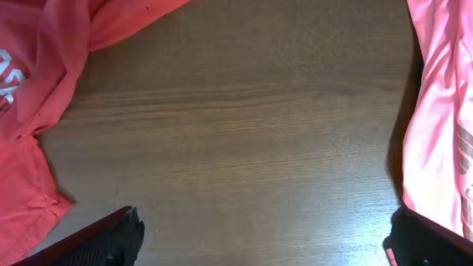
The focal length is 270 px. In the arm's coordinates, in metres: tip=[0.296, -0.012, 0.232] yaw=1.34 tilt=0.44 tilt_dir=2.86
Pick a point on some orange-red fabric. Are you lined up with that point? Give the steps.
Orange-red fabric: at (71, 13)
Going straight down, the gripper lands at: (262, 153)
Offset right in the picture ~ -0.237 m
Offset up in the picture ~ 0.173 m
Picture right, in the arm's axes = (cos(yaw), sin(yaw)) = (cos(1.34), sin(1.34)) = (0.229, 0.973)
Picture up, in the arm's axes = (-sin(yaw), cos(yaw)) = (-0.973, 0.229)
Move = offset right * picture right + offset up * picture up = -0.237 * (0.229, 0.973) + 0.173 * (-0.973, 0.229) = (-0.223, -0.191) m
Target = tip + move = (0.296, -0.012) + (-0.223, -0.191) = (0.073, -0.203) m
Distance to move = sqrt((-0.223)**2 + (-0.191)**2) = 0.294 m
Lined up (within 0.02 m)? 0.294 >= 0.02, so no
